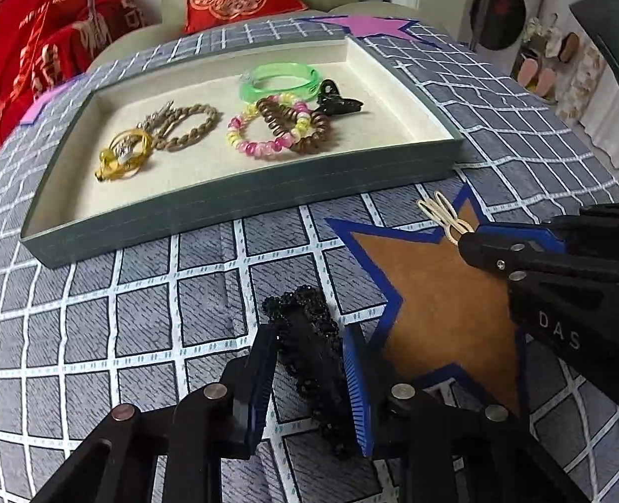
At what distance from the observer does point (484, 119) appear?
0.248 m

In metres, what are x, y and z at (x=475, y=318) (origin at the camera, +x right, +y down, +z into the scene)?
(0.086, 0.035, 0.140)

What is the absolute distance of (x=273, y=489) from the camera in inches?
3.91

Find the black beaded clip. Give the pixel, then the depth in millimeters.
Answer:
(307,352), 127 millimeters

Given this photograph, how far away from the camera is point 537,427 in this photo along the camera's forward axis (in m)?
0.105

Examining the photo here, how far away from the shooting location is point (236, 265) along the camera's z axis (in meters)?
0.158

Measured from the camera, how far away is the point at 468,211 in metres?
0.180

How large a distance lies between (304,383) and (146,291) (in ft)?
0.314

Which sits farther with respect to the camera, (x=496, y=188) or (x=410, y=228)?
(x=496, y=188)

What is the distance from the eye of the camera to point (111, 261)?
16.1cm

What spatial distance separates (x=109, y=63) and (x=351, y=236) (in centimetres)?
54.1

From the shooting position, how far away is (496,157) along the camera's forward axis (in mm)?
213

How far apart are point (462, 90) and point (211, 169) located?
283 mm

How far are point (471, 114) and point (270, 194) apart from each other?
0.722 ft

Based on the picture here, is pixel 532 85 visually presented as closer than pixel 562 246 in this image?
No

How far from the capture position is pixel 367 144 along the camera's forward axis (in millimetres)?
211

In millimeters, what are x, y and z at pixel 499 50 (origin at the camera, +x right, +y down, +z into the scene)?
(1185, -1257, 1344)

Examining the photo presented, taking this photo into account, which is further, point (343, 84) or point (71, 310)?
point (343, 84)
